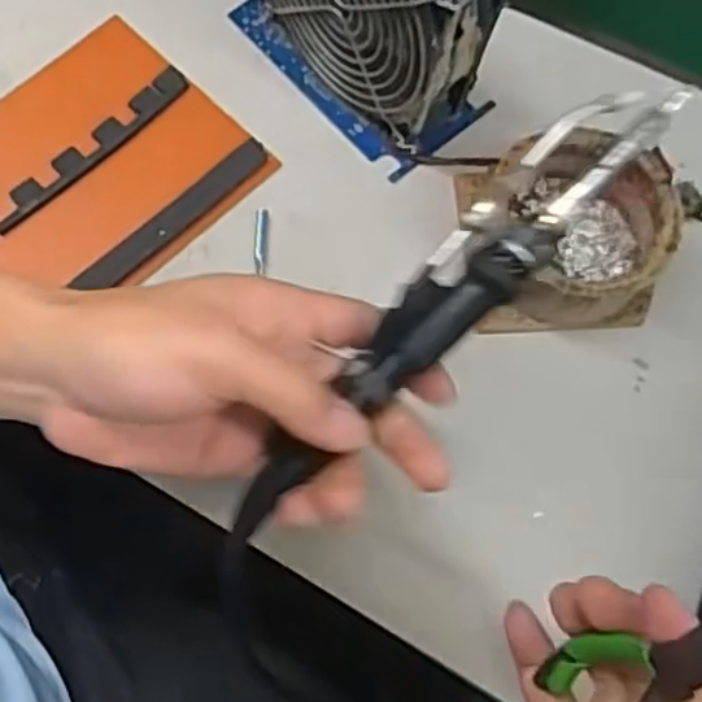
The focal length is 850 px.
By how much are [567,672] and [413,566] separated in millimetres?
79

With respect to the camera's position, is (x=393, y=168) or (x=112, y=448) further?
(x=393, y=168)

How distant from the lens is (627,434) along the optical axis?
0.412 m

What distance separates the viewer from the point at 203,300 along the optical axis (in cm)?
28.6

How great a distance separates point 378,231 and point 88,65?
181mm

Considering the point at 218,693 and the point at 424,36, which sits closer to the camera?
the point at 424,36

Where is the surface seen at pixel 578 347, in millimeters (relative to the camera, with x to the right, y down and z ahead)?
(107, -2, 424)

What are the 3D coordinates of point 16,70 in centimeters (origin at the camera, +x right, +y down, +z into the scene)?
(-18.2, -15.3, 43.7)

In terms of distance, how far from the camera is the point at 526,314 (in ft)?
1.372

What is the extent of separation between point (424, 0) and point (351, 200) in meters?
0.115

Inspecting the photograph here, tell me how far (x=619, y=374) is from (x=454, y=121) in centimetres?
15.2

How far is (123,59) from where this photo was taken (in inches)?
17.37

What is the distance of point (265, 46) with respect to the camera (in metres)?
0.455

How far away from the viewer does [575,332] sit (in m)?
0.427

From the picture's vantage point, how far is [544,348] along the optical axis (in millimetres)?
422

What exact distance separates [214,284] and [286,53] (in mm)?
211

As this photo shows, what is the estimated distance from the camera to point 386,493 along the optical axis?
39.0 centimetres

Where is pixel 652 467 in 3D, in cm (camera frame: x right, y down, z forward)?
(13.3, 5.2, 40.7)

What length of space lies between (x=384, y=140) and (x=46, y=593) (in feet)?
1.227

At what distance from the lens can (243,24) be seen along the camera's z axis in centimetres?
45.7

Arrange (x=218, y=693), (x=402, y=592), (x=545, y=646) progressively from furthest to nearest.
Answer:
1. (x=218, y=693)
2. (x=402, y=592)
3. (x=545, y=646)

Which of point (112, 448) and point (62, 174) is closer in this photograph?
point (112, 448)

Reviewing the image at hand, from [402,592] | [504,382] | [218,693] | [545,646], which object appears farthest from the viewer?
[218,693]
